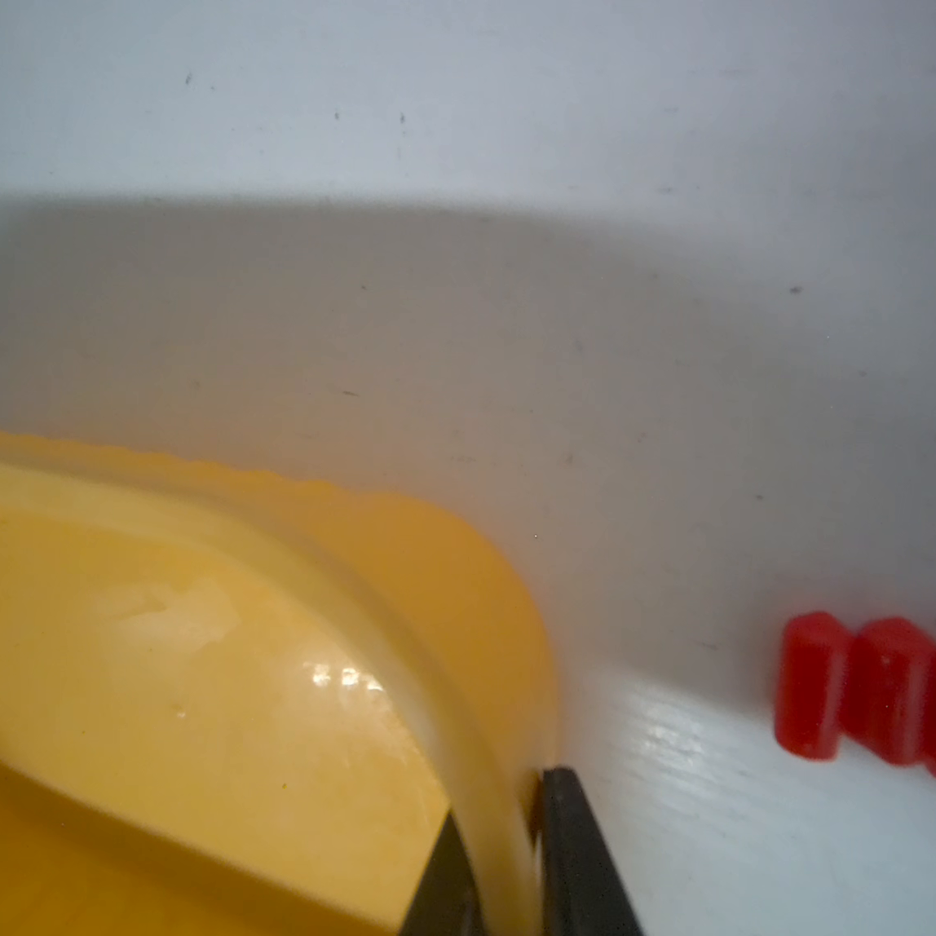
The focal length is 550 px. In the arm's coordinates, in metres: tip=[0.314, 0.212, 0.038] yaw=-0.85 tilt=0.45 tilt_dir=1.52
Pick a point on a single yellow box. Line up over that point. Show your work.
Single yellow box: at (196, 678)
Going straight down, the gripper lands at: (556, 701)
Error right in the image ≈ -0.110 m
Error up in the image ≈ -0.013 m (as if seen from straight overhead; perspective puts the point's pixel above the landing spot)
Image right, in the arm's axes = (cos(yaw), sin(yaw)) = (cos(-0.85), sin(-0.85)) = (0.660, -0.751)
Image up, in the arm's axes = (-sin(yaw), cos(yaw)) = (0.751, 0.660)
Move = error right × image right + error up × image up = -0.110 × (0.660, -0.751) + (-0.013) × (0.751, 0.660) = (-0.082, 0.074) m
New position = tip + move = (0.314, 0.212) + (-0.082, 0.074) = (0.232, 0.286) m
Distance to move = √((-0.082)² + 0.074²) = 0.110 m
Lined up before moving (within 0.02 m)? 0.110 ≥ 0.02, so no
